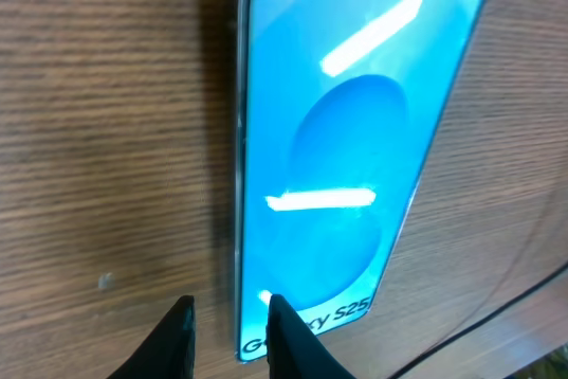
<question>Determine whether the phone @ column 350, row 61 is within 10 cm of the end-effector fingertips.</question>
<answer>yes</answer>
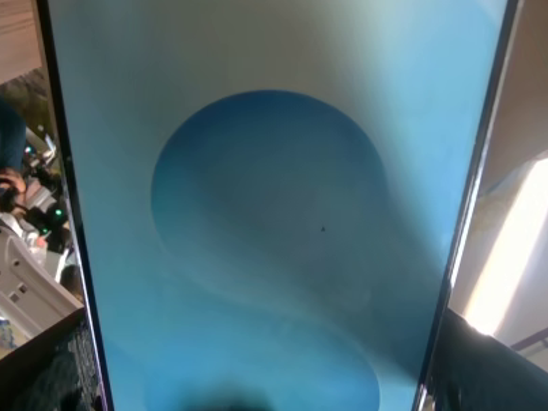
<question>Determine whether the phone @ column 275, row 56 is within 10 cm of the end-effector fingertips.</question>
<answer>yes</answer>
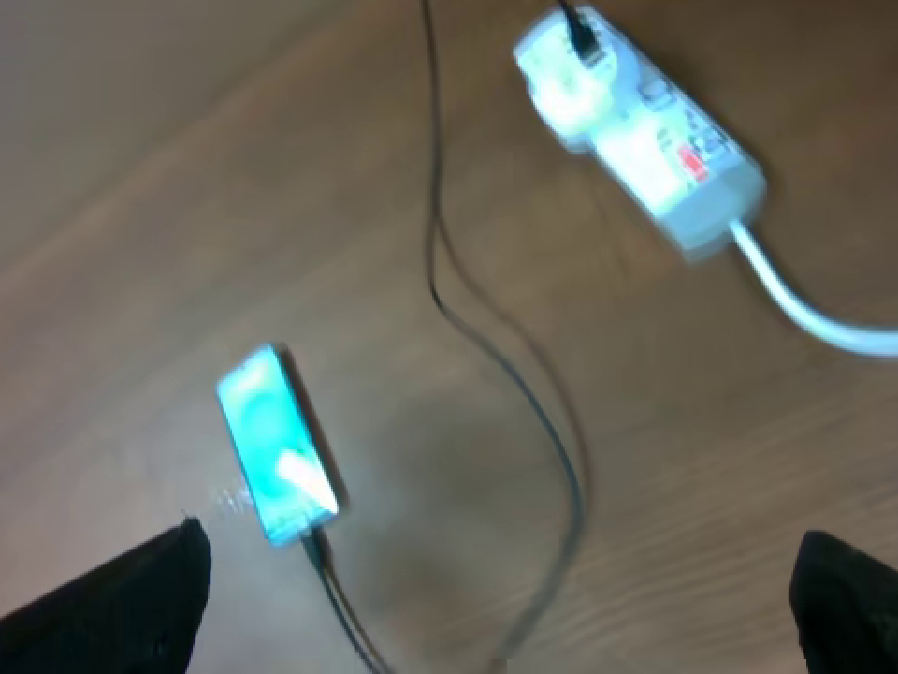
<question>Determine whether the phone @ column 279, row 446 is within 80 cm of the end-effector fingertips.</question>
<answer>yes</answer>
